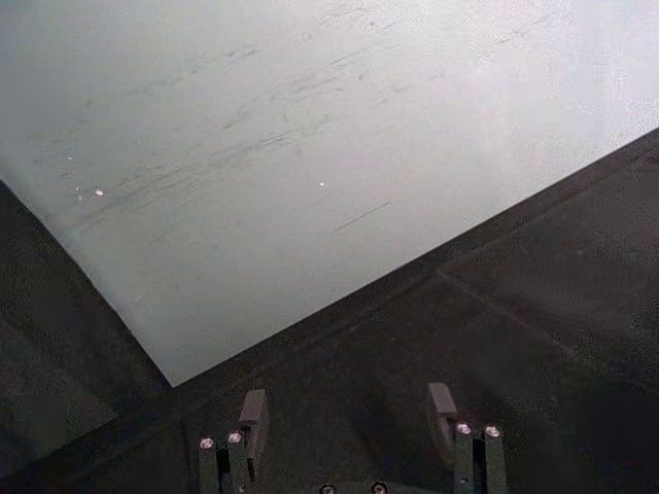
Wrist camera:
Report the depth value at the spot at (x=132, y=282). [inches]
26.3

What's the camera's distance to the spot at (x=131, y=187)? [inches]
24.6

Which of the spot at (x=583, y=379) and the spot at (x=188, y=49) is at the greater distance from the camera?
spot at (x=188, y=49)

Estimate the camera's range to the spot at (x=179, y=101). [inches]
24.1

please estimate depth for the spot at (x=217, y=330)
[inches]
29.3

Give an estimate of the distance between the spot at (x=131, y=187) and the spot at (x=216, y=143). [inches]
5.8

How far away does the spot at (x=216, y=143) sit from the point where this was shot? [inches]
25.5

